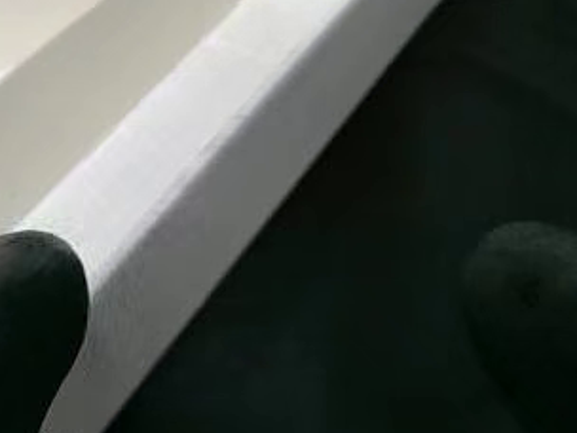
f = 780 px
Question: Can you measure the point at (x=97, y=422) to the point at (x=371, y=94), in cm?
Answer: Roughly 11 cm in a straight line.

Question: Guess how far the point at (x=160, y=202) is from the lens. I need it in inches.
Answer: Depth: 5 in.

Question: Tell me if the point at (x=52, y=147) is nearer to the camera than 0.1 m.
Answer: No.

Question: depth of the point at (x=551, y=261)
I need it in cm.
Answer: It's 9 cm away.

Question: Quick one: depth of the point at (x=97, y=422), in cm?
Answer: Looks like 12 cm.

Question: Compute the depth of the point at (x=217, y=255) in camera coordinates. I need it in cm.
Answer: The depth is 14 cm.

